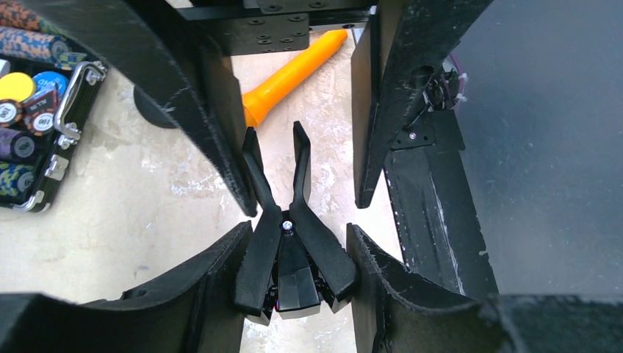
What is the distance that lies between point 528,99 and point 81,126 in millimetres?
656

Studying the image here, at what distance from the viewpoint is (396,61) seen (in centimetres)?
9.5

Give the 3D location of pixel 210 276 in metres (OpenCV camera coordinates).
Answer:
(-0.029, 0.026, 0.085)

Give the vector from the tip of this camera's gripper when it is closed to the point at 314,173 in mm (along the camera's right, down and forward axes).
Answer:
(5, -33, 295)

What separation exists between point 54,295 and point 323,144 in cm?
38.8

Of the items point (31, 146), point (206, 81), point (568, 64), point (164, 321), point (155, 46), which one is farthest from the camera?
point (568, 64)

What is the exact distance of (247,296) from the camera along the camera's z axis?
0.326 feet

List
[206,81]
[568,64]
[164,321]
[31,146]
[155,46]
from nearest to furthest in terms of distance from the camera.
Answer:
[164,321] < [155,46] < [206,81] < [31,146] < [568,64]

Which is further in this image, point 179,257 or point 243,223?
point 179,257

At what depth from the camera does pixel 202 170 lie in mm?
434

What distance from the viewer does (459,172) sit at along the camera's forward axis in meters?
0.447

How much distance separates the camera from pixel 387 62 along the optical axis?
0.095 metres

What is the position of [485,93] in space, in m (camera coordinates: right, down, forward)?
(0.262, -0.134, 0.486)

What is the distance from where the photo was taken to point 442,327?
0.040 meters

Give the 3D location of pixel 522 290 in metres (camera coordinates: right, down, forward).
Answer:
(0.269, 0.145, 0.406)

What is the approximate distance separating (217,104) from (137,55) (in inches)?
1.33

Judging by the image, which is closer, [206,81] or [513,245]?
[206,81]

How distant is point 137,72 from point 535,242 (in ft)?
1.635

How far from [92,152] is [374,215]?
0.397 meters

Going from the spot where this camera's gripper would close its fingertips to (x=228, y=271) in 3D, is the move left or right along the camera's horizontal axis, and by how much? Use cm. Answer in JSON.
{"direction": "left", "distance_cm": 1.7}

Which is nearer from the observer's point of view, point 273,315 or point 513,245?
point 273,315

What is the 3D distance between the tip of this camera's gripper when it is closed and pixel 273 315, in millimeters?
284

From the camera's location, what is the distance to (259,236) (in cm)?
11.6

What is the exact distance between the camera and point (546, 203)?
0.441 meters

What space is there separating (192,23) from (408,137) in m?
0.388

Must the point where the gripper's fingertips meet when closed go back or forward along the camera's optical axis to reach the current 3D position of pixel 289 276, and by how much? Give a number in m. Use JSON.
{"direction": "back", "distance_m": 0.040}

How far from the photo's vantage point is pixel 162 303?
0.062 m
